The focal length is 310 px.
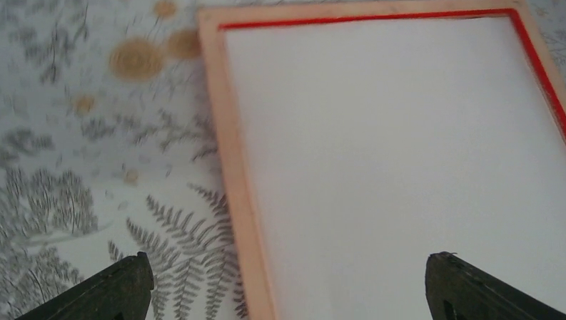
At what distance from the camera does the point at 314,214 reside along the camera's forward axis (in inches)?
9.27

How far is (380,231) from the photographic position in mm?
242

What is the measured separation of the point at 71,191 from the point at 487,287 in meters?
0.24

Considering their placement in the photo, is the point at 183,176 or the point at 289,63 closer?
the point at 183,176

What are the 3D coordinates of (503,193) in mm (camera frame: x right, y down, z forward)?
(196, 30, 274)

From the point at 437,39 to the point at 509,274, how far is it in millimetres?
225

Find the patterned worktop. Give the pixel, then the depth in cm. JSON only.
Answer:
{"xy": [62, 152], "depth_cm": 21.3}

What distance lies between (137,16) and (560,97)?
15.99 inches

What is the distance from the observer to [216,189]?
8.95 inches

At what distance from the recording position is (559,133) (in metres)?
0.31

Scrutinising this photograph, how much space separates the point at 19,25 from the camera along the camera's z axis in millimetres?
232

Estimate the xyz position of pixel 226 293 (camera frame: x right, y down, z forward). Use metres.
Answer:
(-0.038, 0.091, 0.209)

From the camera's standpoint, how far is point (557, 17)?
0.35 metres

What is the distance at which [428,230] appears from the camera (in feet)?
0.82

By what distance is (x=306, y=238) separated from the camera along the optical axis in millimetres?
229

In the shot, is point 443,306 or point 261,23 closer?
point 443,306

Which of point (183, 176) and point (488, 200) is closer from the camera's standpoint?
point (183, 176)

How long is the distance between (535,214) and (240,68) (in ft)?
0.95
